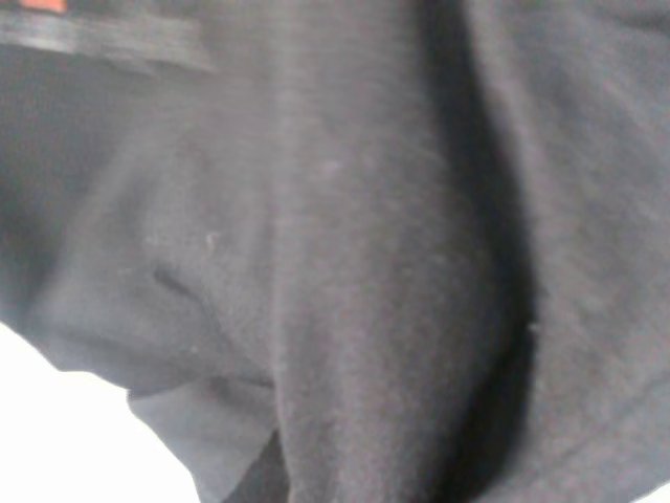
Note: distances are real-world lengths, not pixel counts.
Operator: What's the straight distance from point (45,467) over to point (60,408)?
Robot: 2.8cm
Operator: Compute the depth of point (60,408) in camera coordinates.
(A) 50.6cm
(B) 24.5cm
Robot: (B) 24.5cm
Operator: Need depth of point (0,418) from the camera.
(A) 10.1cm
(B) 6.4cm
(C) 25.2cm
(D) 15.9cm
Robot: (C) 25.2cm
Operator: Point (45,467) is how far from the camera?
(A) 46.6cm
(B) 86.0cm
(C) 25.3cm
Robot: (C) 25.3cm
